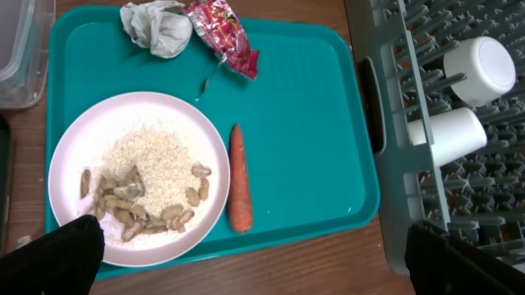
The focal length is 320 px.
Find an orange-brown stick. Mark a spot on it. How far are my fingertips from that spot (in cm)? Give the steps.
Where the fingertips would meet: at (252, 232), depth ~ 9.5 cm
Orange-brown stick: at (240, 203), depth ~ 37.2 cm
Ahead = object depth - fingertip depth = 37.2 - 9.5 = 27.7 cm
Right of the fingertips ~ -1.7 cm
Down from the fingertips ~ 6.3 cm
Total distance = sqrt(ahead**2 + right**2 + down**2) = sqrt(27.7**2 + (-1.7)**2 + 6.3**2) = 28.5 cm
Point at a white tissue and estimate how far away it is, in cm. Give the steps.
Location: (157, 29)
Edges: (127, 33), (192, 26)
Apparent span = sqrt((192 - 127)**2 + (33 - 26)**2) = 65 px
Real span ~ 7.7 cm
Depth = focal length * real span / apparent span = 320 * 7.7 / 65 = 37.9 cm
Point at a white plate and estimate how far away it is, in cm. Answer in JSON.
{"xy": [104, 123], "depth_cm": 35.1}
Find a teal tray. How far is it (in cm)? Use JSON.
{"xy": [295, 109], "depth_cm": 46.1}
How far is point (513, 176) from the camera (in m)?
0.552
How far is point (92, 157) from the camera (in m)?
0.341
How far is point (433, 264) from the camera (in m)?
0.082
